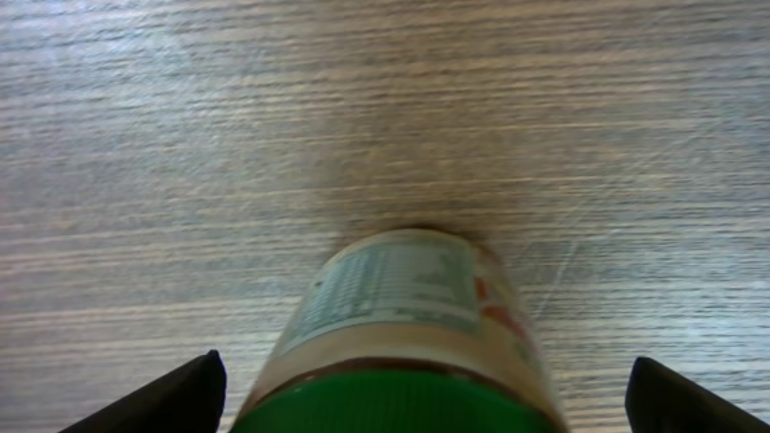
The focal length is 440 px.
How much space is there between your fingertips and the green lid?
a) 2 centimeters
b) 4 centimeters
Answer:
b
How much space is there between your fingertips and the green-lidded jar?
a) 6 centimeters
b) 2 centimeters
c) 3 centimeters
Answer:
c
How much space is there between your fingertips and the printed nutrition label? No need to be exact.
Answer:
2 centimeters
